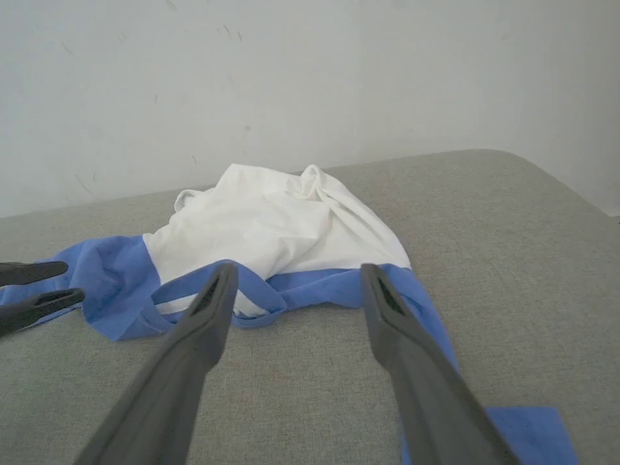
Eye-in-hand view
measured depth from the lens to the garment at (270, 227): 326 mm
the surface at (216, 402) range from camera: 225 mm
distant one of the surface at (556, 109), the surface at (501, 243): the surface at (556, 109)
